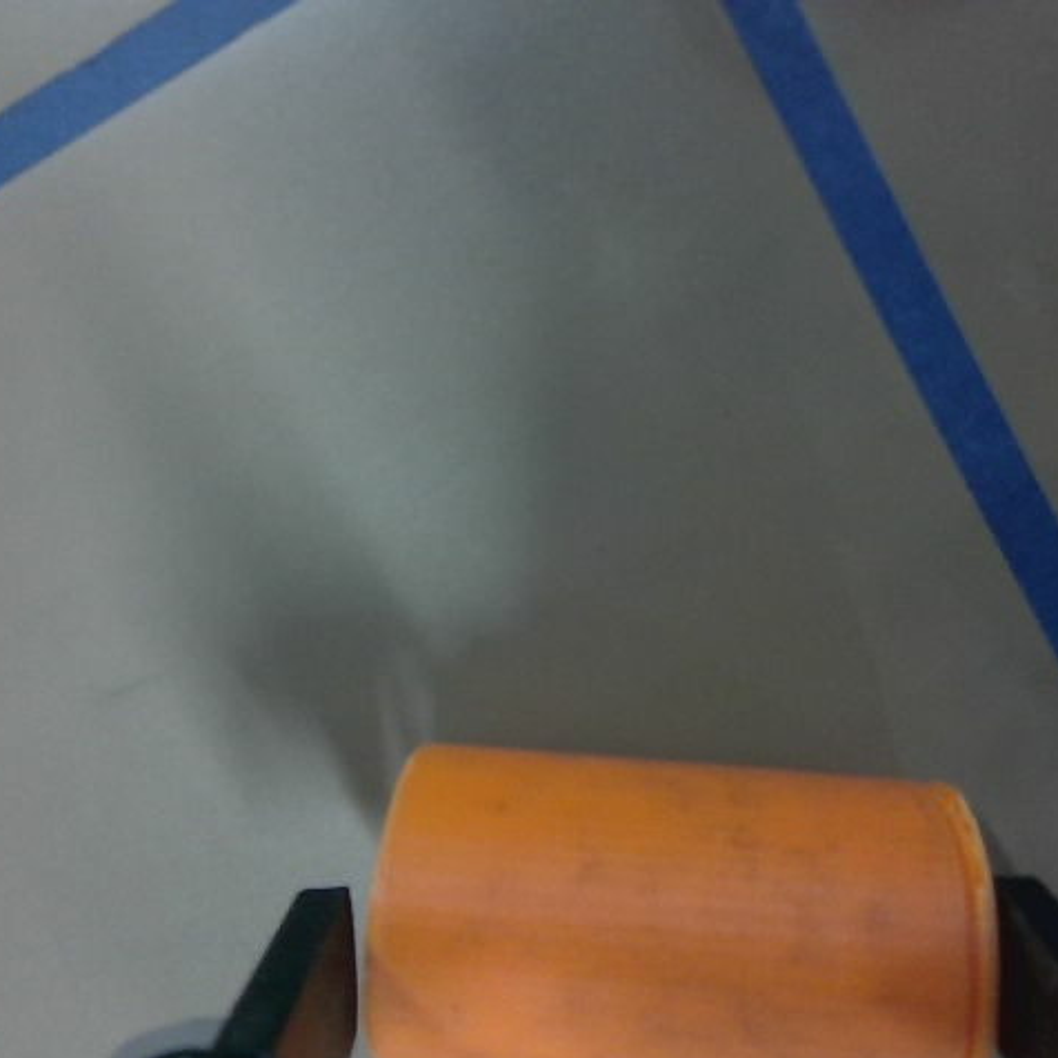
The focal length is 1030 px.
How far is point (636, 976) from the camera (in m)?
0.13
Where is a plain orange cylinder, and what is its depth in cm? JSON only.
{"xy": [581, 910], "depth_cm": 13.4}
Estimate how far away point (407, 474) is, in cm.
17.0
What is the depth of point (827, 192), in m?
0.16
